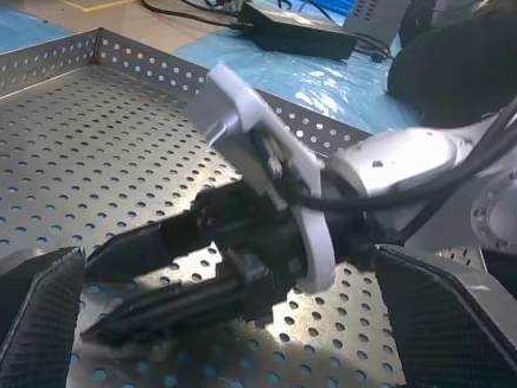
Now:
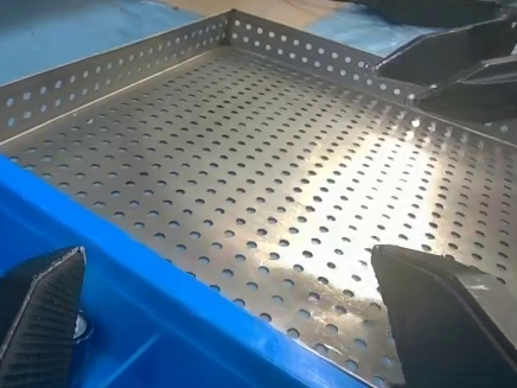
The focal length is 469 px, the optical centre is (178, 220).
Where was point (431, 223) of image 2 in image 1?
hidden
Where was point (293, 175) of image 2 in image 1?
[157, 197]
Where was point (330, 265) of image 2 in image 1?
hidden
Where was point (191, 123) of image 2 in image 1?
[55, 144]
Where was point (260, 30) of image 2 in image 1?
[128, 50]
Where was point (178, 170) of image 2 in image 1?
[37, 193]
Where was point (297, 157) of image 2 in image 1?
[162, 178]
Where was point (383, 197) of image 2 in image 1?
hidden
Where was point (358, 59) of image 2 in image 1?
hidden
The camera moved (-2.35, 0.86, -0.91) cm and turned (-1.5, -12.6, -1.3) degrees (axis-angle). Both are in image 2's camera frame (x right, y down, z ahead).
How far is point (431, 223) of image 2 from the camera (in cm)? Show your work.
In image 1: hidden, so can't triangulate
Estimated depth: about 31.3 cm
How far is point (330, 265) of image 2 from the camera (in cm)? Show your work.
In image 1: hidden, so can't triangulate
Estimated depth: about 26.7 cm
